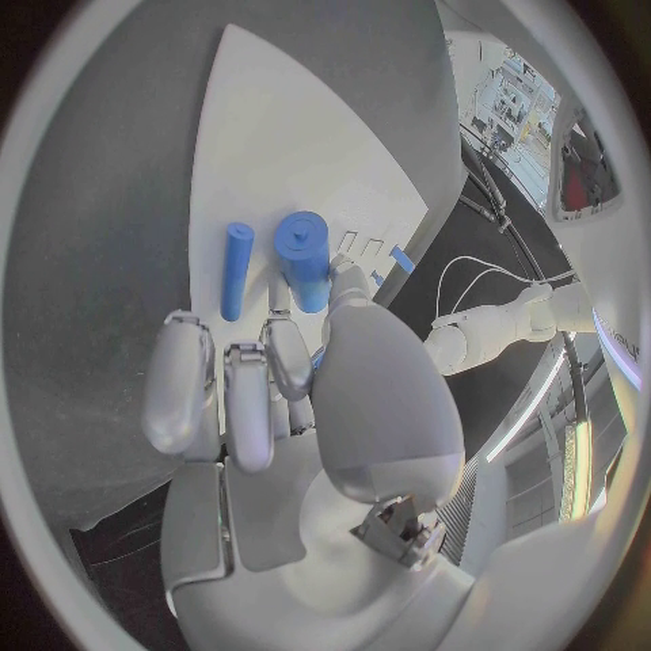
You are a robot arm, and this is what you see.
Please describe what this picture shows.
A wide-angle view shows a pale robotic hand reaching towards blue cylindrical objects on a white surface, with a white mechanical arm and laboratory-like surroundings to the right.
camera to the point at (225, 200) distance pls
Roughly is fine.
7 cm.
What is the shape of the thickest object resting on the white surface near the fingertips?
Cylindrical.
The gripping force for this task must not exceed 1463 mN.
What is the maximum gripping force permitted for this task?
The maximum permitted gripping force is 1463 mN.
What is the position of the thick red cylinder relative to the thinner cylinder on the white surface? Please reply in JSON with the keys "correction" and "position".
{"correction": "The thick cylinder is blue, not red.", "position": "to the right of the thinner cylinder"}
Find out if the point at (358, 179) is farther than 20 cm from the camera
No.
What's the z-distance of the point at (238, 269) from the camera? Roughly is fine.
9 cm.
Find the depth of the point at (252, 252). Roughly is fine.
10 cm.
